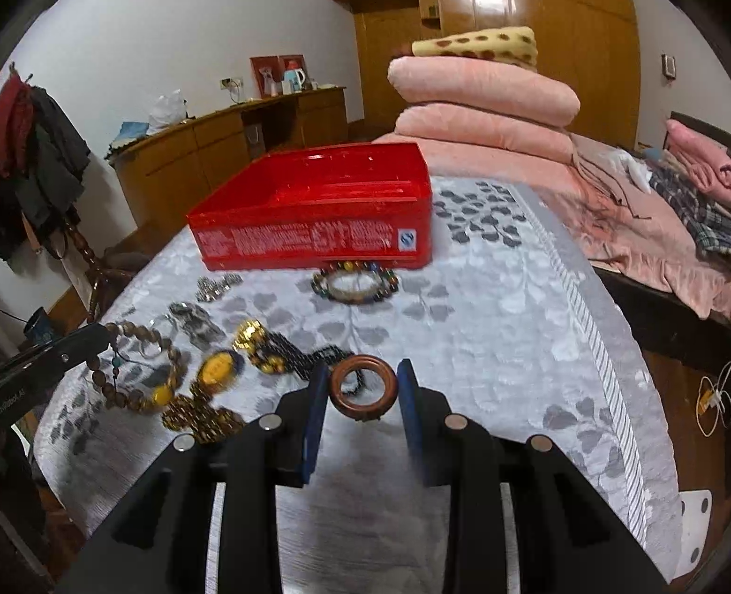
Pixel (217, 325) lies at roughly 23 centimetres from the camera.
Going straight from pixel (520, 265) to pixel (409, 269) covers 11 centimetres.
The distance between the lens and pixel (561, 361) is 17 centimetres.
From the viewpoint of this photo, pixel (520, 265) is 25 centimetres away.
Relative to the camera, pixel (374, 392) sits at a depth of 17 centimetres.
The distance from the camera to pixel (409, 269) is 26 centimetres.
